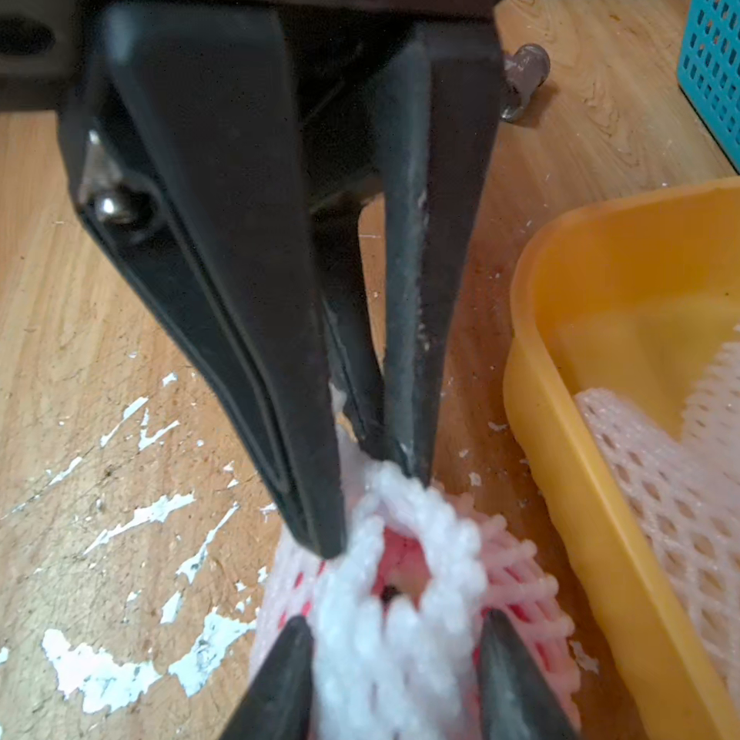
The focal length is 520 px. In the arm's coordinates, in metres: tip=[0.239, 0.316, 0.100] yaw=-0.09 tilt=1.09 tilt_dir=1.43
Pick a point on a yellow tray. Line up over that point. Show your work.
Yellow tray: at (641, 277)
Where the gripper would land: (401, 640)
Error right in the picture ≈ 0.112 m
Error up in the picture ≈ 0.144 m
Picture right, in the arm's axes = (cos(yaw), sin(yaw)) = (cos(-0.09), sin(-0.09)) = (0.996, -0.090)
Picture up, in the arm's axes = (-sin(yaw), cos(yaw)) = (0.090, 0.996)
Move = error right × picture right + error up × picture up = 0.112 × (0.996, -0.090) + 0.144 × (0.090, 0.996) = (0.125, 0.133) m
New position = tip + move = (0.239, 0.316) + (0.125, 0.133) = (0.364, 0.449) m
Length of the move = √(0.125² + 0.133²) = 0.183 m
Lined up already (within 0.02 m)? 0.183 ≥ 0.02, so no
